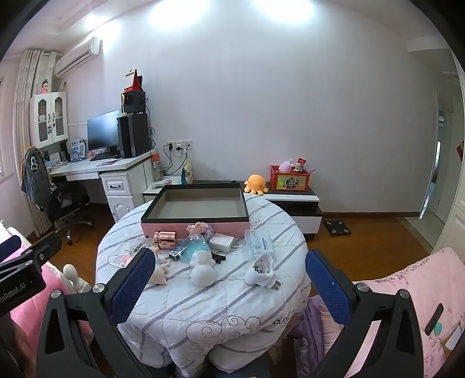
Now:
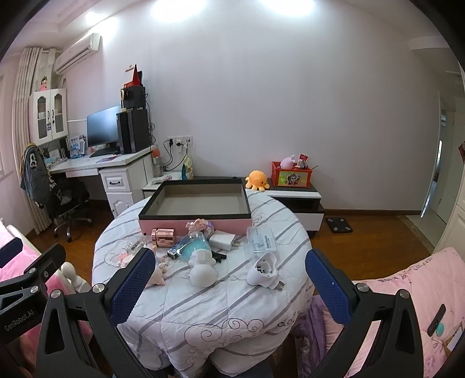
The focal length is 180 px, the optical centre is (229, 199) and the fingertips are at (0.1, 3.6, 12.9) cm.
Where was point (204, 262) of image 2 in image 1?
[204, 263]
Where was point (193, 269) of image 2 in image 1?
[194, 269]
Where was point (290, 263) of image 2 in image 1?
[286, 264]
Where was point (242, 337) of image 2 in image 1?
[240, 333]
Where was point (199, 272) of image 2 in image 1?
[200, 272]
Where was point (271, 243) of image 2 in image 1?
[268, 245]
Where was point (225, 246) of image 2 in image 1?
[224, 247]
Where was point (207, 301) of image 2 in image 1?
[208, 300]
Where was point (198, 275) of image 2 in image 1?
[198, 275]
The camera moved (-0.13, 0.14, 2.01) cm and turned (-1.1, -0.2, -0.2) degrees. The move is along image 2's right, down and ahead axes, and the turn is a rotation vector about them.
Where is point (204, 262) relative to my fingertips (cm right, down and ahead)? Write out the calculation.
Same point in image 1: (204, 263)
Lens distortion: small
Corrected for the turn = (204, 263) rotated by (1.1, 0.2, 0.2) degrees = (205, 259)
Disparity in y = 259 - 262 = -3 px, too small to triangulate
Depth by eye: about 30.5 cm
Right of the camera: about -4.4 cm
Down from the camera: about 11.3 cm
From the fingertips = (right, down, depth) - fingertips = (-4.4, 11.3, 30.5) - (0.1, 3.6, 12.9) = (-4.5, 7.7, 17.6) cm
Between the fingers? no
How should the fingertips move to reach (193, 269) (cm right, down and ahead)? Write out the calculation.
Same point in image 1: (194, 269)
Lens distortion: small
Corrected for the turn = (194, 269) rotated by (1.1, 0.2, 0.2) degrees = (195, 265)
Disparity in y = 265 - 269 = -4 px, too small to triangulate
Depth by eye: about 29.7 cm
Right of the camera: about -6.3 cm
Down from the camera: about 12.3 cm
From the fingertips = (right, down, depth) - fingertips = (-6.3, 12.3, 29.7) - (0.1, 3.6, 12.9) = (-6.4, 8.7, 16.8) cm
Between the fingers? no
